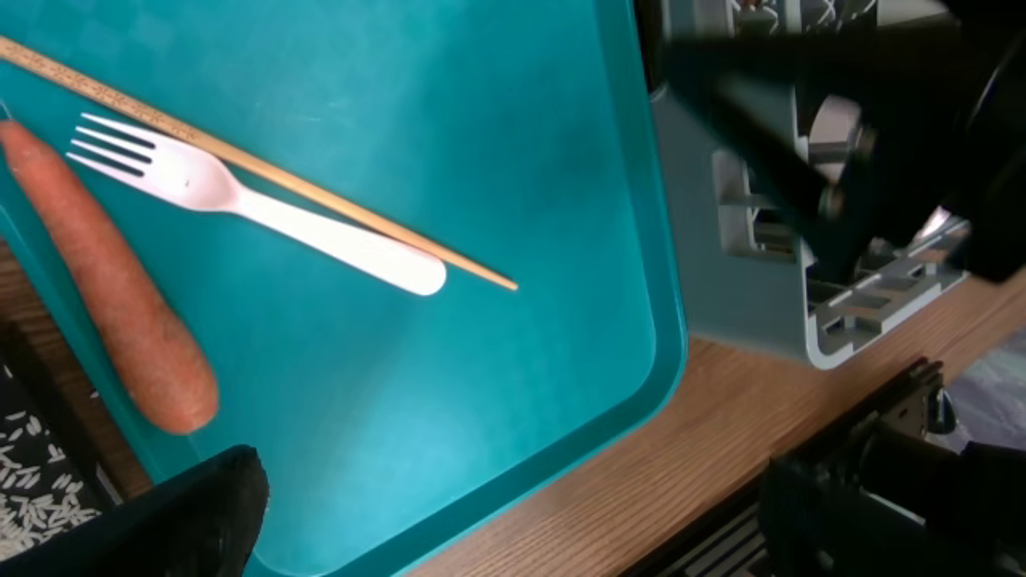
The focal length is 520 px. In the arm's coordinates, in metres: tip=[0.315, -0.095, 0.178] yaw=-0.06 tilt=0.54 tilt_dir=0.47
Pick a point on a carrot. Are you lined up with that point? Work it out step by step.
Carrot: at (162, 367)
Spot straight below the gripper: (339, 293)
Error right in the picture ≈ -0.073 m
Error up in the picture ≈ -0.019 m
Picture right, in the arm's axes = (cos(yaw), sin(yaw)) = (cos(-0.06), sin(-0.06)) = (0.998, -0.060)
Picture up, in the arm's axes = (-sin(yaw), cos(yaw)) = (0.060, 0.998)
Move = error right * picture right + error up * picture up = -0.073 * (0.998, -0.060) + (-0.019) * (0.060, 0.998) = (-0.074, -0.015) m
Goal = tip + move = (0.315, -0.095) + (-0.074, -0.015) = (0.241, -0.110) m
Length of the move = sqrt((-0.074)^2 + (-0.015)^2) = 0.076 m
Lined up (within 0.02 m)? 0.076 >= 0.02, so no
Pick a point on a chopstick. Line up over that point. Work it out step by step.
Chopstick: at (26, 58)
Spot straight below the gripper: (339, 293)
Error right in the picture ≈ -0.104 m
Error up in the picture ≈ 0.095 m
Picture right, in the arm's axes = (cos(yaw), sin(yaw)) = (cos(-0.06), sin(-0.06)) = (0.998, -0.060)
Picture up, in the arm's axes = (-sin(yaw), cos(yaw)) = (0.060, 0.998)
Move = error right * picture right + error up * picture up = -0.104 * (0.998, -0.060) + 0.095 * (0.060, 0.998) = (-0.098, 0.101) m
Goal = tip + move = (0.315, -0.095) + (-0.098, 0.101) = (0.217, 0.006) m
Length of the move = sqrt((-0.098)^2 + 0.101^2) = 0.141 m
Lined up already (within 0.02 m)? 0.141 >= 0.02, so no
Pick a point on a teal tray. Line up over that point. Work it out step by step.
Teal tray: at (454, 109)
Spot straight below the gripper: (339, 293)
Error right in the picture ≈ 0.062 m
Error up in the picture ≈ 0.091 m
Picture right, in the arm's axes = (cos(yaw), sin(yaw)) = (cos(-0.06), sin(-0.06)) = (0.998, -0.060)
Picture up, in the arm's axes = (-sin(yaw), cos(yaw)) = (0.060, 0.998)
Move = error right * picture right + error up * picture up = 0.062 * (0.998, -0.060) + 0.091 * (0.060, 0.998) = (0.067, 0.087) m
Goal = tip + move = (0.315, -0.095) + (0.067, 0.087) = (0.382, -0.008) m
Length of the move = sqrt(0.067^2 + 0.087^2) = 0.110 m
Lined up already (within 0.02 m)? 0.110 >= 0.02, so no
